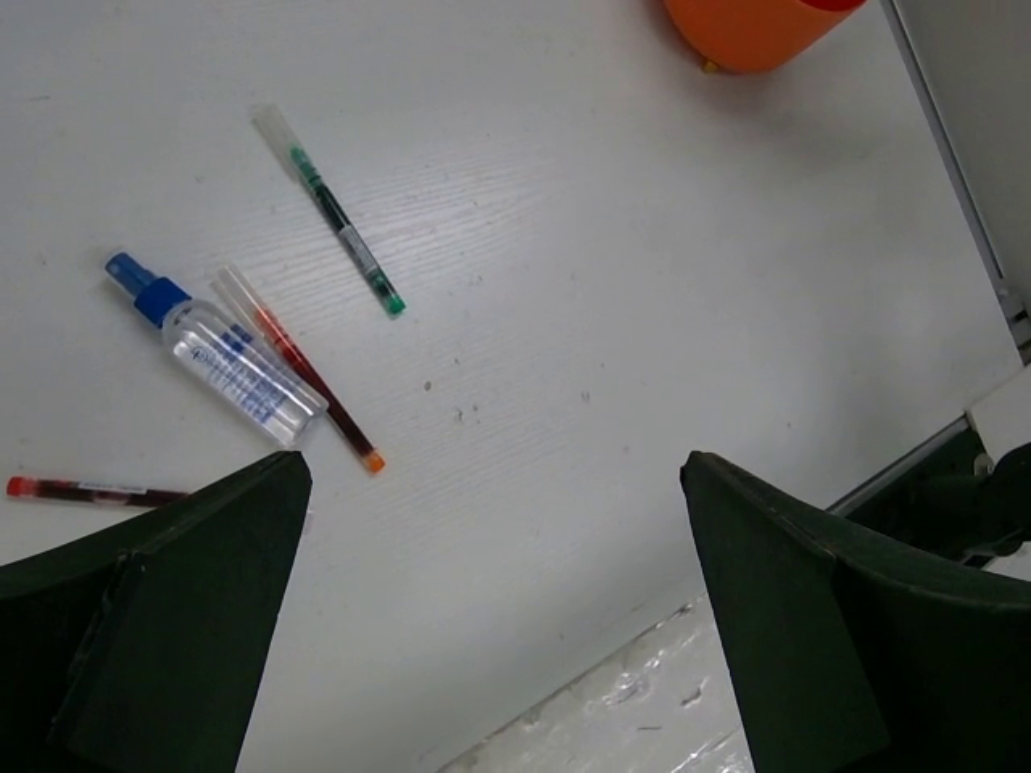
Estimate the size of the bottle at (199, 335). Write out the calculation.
Physical span ≈ 12.5 cm
Endpoints: (109, 263), (308, 423)
Span in the image = sqrt((308 - 109)^2 + (423 - 263)^2) = 255 px
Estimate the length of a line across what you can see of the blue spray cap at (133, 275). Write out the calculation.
Physical span ≈ 3.8 cm
Endpoints: (113, 257), (170, 309)
Span in the image = sqrt((170 - 113)^2 + (309 - 257)^2) = 77 px
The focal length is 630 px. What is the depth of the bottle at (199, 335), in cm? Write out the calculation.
Distance from the camera = focal length * physical span / span in the image = 630 * 12.5 / 255 = 30.9 cm
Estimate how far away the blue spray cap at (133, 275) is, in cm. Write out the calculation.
Distance from the camera = focal length * physical span / span in the image = 630 * 3.8 / 77 = 31.1 cm
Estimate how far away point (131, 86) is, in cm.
34.1
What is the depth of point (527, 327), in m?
0.416
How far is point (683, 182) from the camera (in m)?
0.482
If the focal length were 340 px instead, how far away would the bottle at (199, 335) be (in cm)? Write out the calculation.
Distance from the camera = focal length * physical span / span in the image = 340 * 12.5 / 255 = 16.7 cm
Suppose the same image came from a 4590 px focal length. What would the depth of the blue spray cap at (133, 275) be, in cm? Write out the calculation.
Distance from the camera = focal length * physical span / span in the image = 4590 * 3.8 / 77 = 226.5 cm
